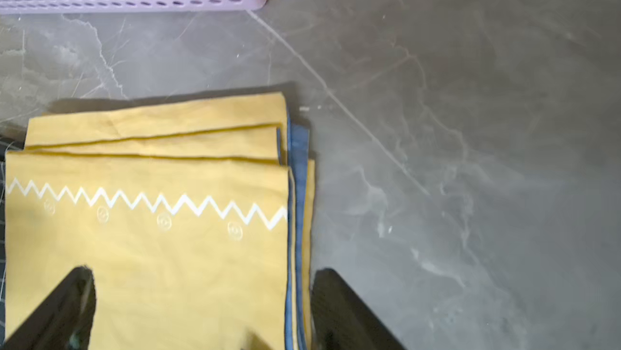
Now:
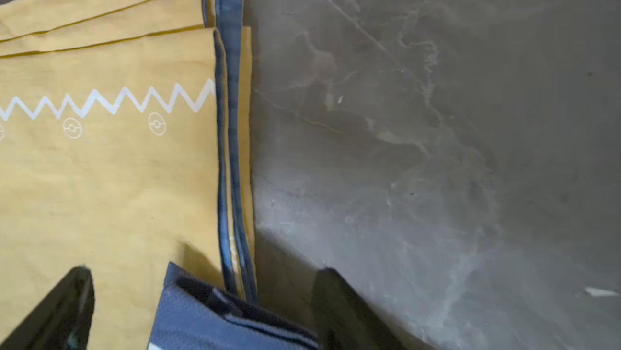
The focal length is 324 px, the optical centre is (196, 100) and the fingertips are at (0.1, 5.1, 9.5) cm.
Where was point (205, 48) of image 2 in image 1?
[281, 182]
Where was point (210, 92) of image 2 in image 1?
[283, 217]
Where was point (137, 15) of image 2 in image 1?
[223, 140]
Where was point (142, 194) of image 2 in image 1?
[218, 285]
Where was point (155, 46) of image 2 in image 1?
[237, 169]
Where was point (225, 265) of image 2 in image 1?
out of view
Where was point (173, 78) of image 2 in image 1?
[251, 198]
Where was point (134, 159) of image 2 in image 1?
[213, 255]
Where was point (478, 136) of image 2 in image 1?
[509, 280]
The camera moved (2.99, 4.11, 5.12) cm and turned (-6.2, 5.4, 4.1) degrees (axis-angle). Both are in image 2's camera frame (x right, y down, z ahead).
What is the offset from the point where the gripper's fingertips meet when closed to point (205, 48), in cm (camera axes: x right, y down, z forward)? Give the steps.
Match in image 1: (281, 182)
Lens distortion: small, but non-square pixels can throw off triangulation
Depth by eye ≈ 14.3 cm
Right of the camera ≈ 0.4 cm
Down from the camera ≈ -2.1 cm
Offset = (right, down, depth) - fingertips = (0.4, -2.1, 14.3) - (0.1, 5.1, 9.5) = (0.3, -7.2, 4.8) cm
Between the fingers? no
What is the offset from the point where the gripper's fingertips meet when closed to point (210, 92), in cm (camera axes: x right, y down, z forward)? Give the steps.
Match in image 1: (283, 217)
Lens distortion: small, but non-square pixels can throw off triangulation
Depth by eye ≈ 14.3 cm
Right of the camera = (x - centre x) * depth / focal length = (210 - 196) * 14.3 / 324 = 0.6 cm
Down from the camera = (y - centre y) * depth / focal length = (92 - 100) * 14.3 / 324 = -0.4 cm
Offset = (right, down, depth) - fingertips = (0.6, -0.4, 14.3) - (0.1, 5.1, 9.5) = (0.5, -5.5, 4.8) cm
Between the fingers? no
